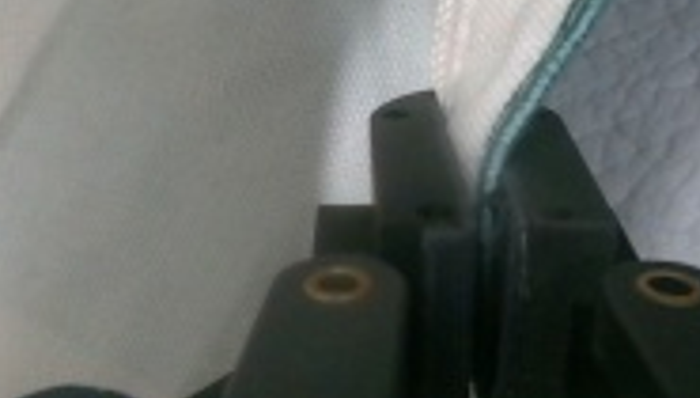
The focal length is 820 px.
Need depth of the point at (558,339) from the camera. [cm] 8.4 centimetres
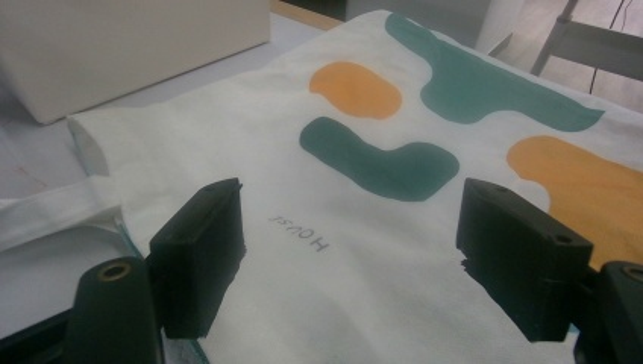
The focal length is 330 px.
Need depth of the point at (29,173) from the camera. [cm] 25.1 centimetres
